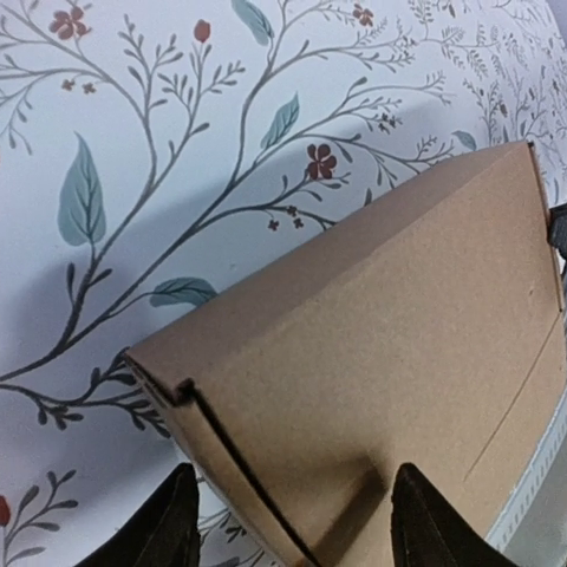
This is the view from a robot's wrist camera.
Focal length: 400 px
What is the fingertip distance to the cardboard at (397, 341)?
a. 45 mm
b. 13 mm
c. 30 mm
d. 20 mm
a
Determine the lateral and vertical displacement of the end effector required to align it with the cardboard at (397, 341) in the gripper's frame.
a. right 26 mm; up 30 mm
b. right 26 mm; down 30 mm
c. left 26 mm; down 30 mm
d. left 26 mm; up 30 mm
a
